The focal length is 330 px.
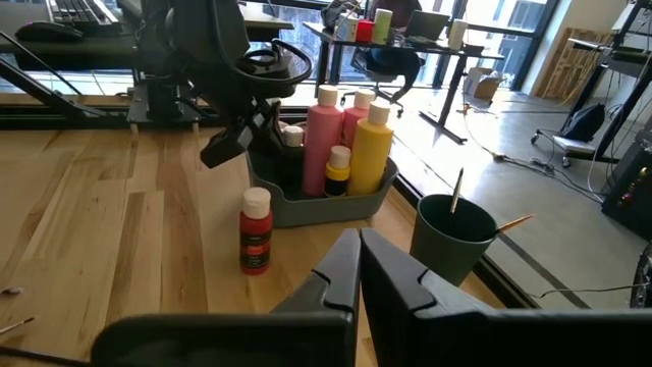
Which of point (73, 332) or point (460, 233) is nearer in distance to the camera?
point (73, 332)

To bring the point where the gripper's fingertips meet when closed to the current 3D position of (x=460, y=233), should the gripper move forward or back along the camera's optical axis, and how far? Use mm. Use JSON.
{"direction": "forward", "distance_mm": 258}

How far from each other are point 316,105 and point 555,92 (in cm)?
554.6

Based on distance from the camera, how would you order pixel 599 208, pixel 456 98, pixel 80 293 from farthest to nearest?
pixel 456 98, pixel 599 208, pixel 80 293

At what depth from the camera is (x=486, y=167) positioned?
2.69 meters

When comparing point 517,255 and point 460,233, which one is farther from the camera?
point 517,255

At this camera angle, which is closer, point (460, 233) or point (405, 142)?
point (460, 233)

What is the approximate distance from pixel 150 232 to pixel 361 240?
1.271ft

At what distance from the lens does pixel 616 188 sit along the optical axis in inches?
90.73

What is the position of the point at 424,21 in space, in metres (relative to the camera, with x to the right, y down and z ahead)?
(0.715, -1.260, 2.560)

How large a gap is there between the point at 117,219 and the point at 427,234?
37.4 cm

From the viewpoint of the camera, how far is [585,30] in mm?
4299

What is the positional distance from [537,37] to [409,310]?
5.76 m

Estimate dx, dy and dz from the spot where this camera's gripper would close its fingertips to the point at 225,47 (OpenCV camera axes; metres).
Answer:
(-0.108, -0.142, 0.189)

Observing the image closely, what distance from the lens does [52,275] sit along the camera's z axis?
13.01 inches

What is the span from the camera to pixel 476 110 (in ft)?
13.16

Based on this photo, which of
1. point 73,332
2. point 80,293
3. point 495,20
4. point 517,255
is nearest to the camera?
point 73,332

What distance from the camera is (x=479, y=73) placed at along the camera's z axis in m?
3.89

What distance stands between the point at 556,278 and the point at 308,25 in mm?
2458

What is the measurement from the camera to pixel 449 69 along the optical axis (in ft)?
12.96

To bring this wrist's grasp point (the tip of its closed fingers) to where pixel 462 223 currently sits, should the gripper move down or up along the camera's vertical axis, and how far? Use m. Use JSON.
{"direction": "down", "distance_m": 0.026}

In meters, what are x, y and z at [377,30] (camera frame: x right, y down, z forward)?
(0.313, -1.072, 2.299)

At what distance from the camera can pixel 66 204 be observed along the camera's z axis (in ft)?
1.38

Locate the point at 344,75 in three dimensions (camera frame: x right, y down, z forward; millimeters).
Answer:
(130, -1150, 3530)

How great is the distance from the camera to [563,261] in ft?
5.87

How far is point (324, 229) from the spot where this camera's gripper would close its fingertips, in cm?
34.9

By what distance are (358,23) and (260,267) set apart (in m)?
2.23
